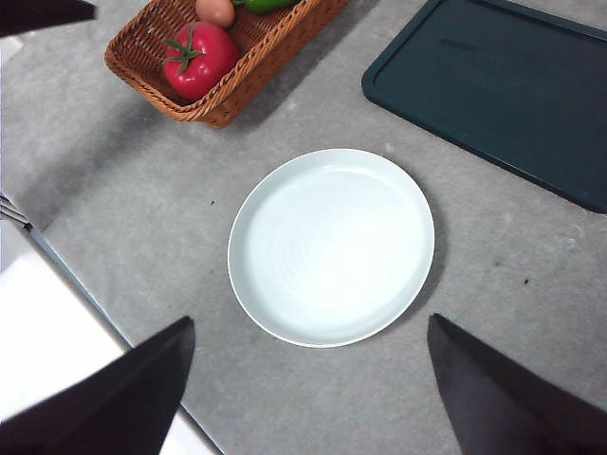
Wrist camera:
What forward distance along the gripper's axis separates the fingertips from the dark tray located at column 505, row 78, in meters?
Something like 0.322 meters.
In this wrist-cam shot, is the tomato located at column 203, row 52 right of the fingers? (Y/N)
N
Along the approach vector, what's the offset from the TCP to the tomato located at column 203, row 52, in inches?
The tomato located at column 203, row 52: 15.2 inches.
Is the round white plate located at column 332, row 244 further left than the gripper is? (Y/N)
N
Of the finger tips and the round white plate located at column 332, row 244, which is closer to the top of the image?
The round white plate located at column 332, row 244 is nearer the top of the image than the finger tips.
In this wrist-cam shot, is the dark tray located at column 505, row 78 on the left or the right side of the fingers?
Right, that's it.
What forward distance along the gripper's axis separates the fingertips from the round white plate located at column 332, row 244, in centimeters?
About 24.9 centimeters, forward only.
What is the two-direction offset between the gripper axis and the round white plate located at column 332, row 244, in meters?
Shift 0.019 meters right and 0.083 meters down.
